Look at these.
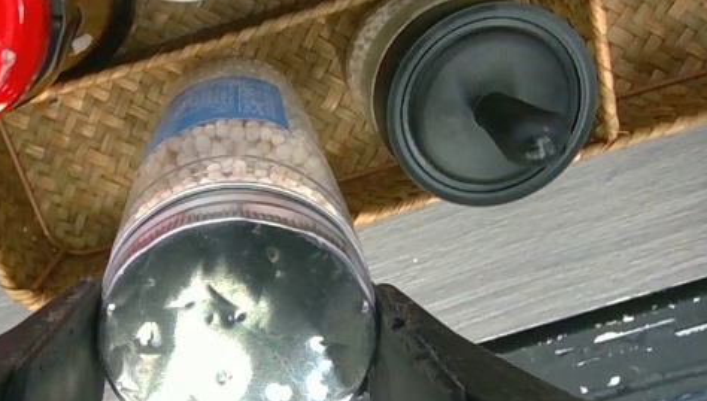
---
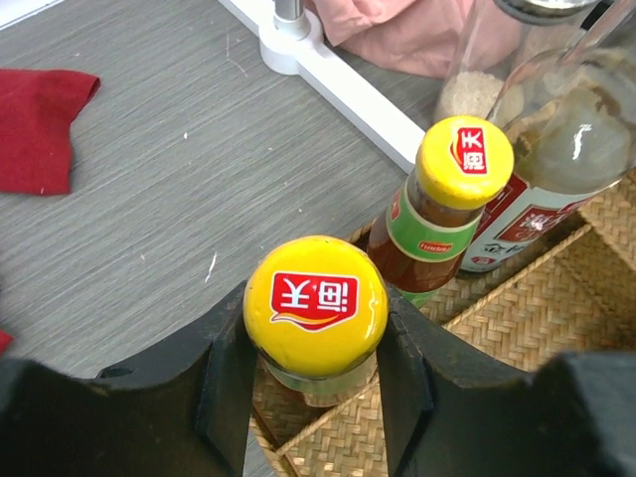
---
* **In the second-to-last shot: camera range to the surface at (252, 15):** 0.285 m.
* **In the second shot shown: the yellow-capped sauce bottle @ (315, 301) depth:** 0.107 m.
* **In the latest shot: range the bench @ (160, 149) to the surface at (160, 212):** 0.059 m.
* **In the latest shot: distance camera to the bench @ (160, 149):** 0.371 m.
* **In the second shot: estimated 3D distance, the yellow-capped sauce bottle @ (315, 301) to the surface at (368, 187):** 0.258 m.
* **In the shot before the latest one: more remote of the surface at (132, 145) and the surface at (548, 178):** The surface at (132, 145).
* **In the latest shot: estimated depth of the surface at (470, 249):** 0.268 m.
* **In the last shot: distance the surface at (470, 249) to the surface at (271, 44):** 0.245 m.
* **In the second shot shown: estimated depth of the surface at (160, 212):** 0.352 m.
